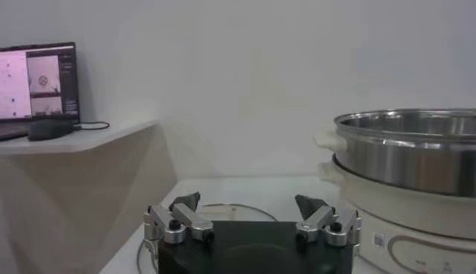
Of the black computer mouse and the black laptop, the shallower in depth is the black computer mouse.
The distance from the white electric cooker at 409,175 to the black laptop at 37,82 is 40 inches.
